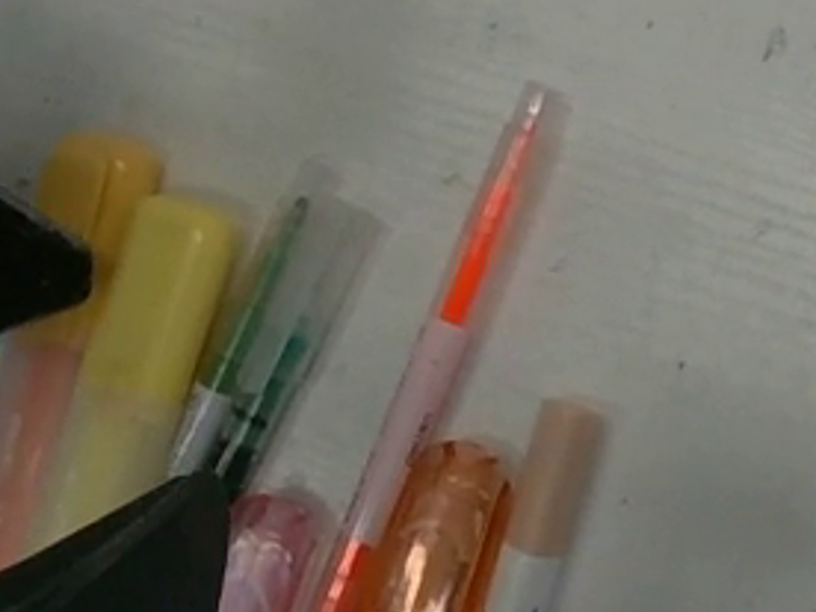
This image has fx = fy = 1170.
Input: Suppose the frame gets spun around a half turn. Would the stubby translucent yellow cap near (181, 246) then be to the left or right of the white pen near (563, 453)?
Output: right
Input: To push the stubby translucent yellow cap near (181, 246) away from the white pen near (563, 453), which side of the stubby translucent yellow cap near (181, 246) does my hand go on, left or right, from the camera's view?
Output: right
